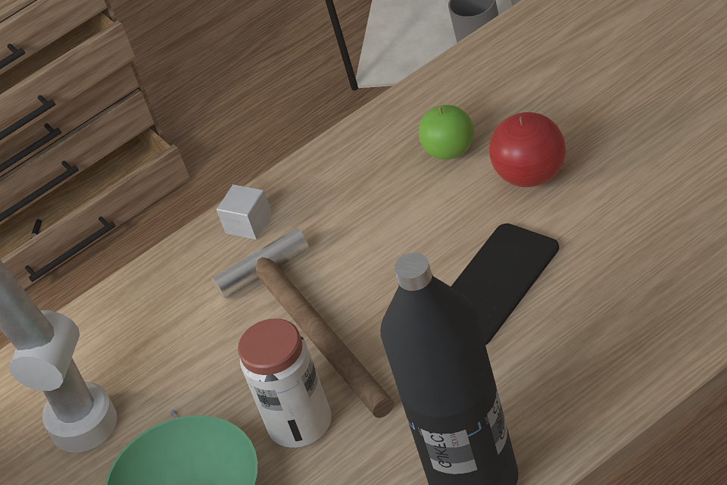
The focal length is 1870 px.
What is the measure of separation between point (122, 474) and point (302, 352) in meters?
0.23

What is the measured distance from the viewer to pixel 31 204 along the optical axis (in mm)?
3295

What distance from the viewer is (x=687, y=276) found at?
1944 millimetres

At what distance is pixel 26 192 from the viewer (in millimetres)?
3156

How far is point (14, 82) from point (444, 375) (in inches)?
65.32

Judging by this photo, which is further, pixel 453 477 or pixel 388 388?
pixel 388 388

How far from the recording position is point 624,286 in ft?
6.41

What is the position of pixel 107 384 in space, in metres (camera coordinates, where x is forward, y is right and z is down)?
(2.017, -0.276, 0.153)

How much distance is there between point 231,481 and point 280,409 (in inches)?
3.78

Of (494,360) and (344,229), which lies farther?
(344,229)

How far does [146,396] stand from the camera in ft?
6.54

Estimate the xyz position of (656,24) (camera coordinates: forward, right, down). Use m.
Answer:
(2.221, 0.347, -0.258)

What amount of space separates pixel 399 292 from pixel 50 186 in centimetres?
161.3

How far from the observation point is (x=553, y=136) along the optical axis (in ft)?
6.68

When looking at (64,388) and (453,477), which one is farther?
(64,388)

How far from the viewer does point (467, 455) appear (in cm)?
173.1

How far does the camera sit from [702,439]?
2668 millimetres
